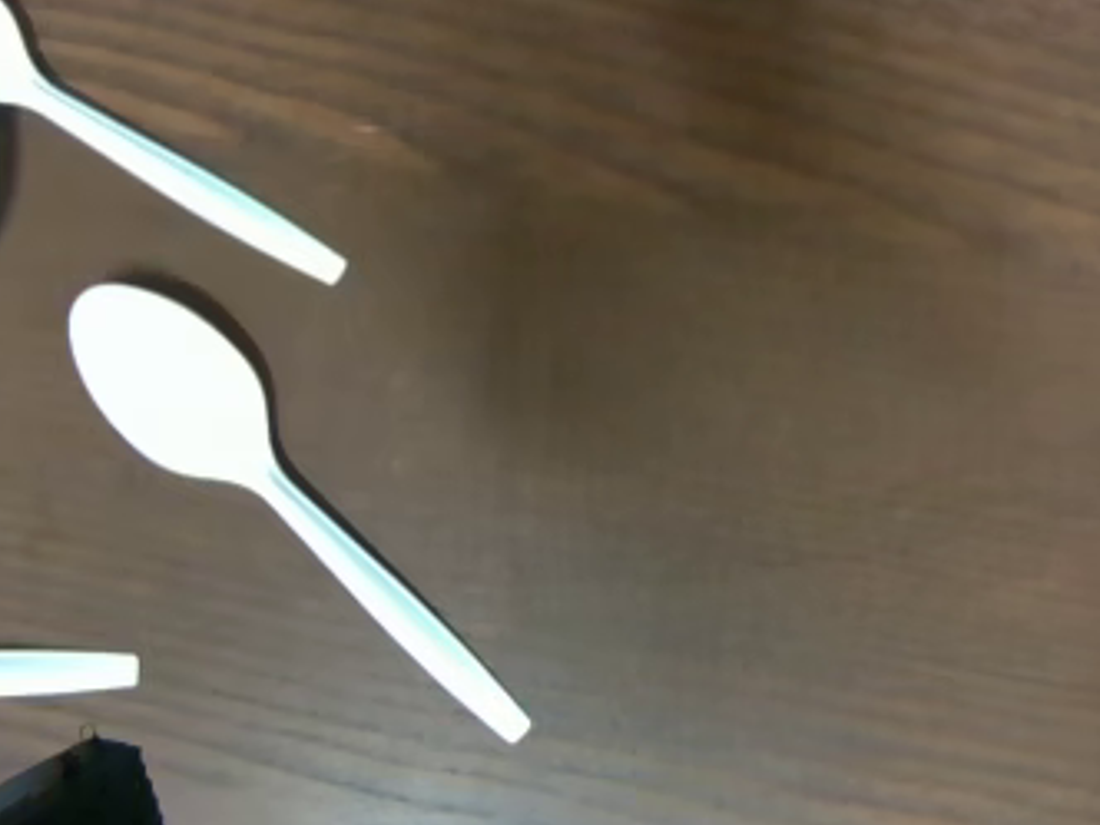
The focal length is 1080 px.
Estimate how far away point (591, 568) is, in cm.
30.7
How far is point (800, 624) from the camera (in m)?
0.310
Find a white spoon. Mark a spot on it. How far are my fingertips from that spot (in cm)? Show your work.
Where the fingertips would meet: pixel (634, 804), depth ≈ 9.5 cm
White spoon: pixel (167, 372), depth ≈ 29.9 cm
Forward = object depth - fingertip depth = 29.9 - 9.5 = 20.4 cm
Right of the fingertips ≈ -13.2 cm
Down from the fingertips ≈ -4.8 cm
Straight-line distance = √(forward² + right² + down²) = √(20.4² + (-13.2)² + (-4.8)²) = 24.8 cm
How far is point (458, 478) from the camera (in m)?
0.307
